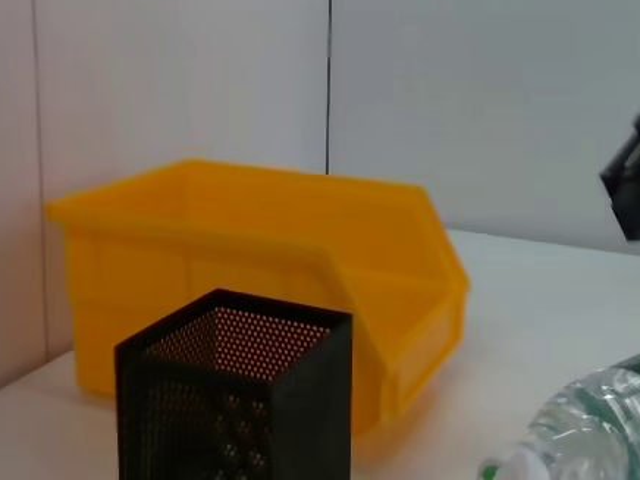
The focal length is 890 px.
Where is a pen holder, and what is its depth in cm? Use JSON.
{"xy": [235, 385], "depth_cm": 33.0}
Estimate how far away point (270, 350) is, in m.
0.404
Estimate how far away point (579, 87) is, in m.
0.848
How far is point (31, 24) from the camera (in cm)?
55.0
